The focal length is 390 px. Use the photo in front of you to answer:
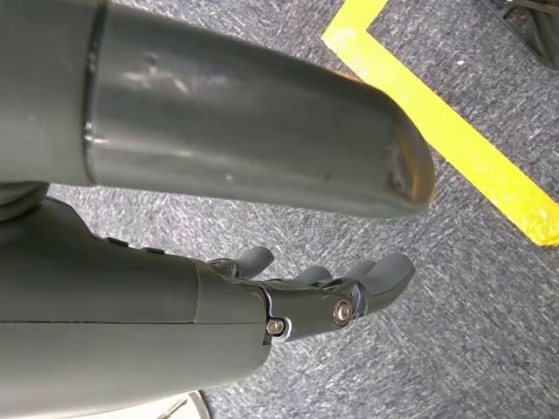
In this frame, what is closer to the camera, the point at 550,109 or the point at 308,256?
the point at 550,109

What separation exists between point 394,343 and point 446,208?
265 mm

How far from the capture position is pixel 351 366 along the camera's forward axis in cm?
74.5

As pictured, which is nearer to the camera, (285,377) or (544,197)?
(544,197)

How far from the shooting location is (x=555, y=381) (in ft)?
1.816

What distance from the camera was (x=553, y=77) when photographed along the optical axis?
1.639 ft

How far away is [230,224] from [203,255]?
0.103 metres

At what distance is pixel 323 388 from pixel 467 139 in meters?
0.553

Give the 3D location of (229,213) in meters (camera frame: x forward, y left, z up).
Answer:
(0.809, 0.101, -0.008)

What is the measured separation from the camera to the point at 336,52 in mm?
658

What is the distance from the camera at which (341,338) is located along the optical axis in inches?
29.32

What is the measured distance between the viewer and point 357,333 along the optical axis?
2.383 feet

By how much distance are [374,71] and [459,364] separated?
510mm

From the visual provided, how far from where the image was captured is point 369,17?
2.055 ft

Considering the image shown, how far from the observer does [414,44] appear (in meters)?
0.597

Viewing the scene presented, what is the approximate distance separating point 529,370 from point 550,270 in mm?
165

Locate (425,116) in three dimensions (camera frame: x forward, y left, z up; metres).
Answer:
(0.604, -0.233, 0.148)

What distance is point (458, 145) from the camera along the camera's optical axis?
584 mm

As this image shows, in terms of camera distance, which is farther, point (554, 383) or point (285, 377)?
point (285, 377)

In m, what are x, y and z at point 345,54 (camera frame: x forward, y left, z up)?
(0.652, -0.112, 0.262)

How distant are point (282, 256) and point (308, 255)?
54mm
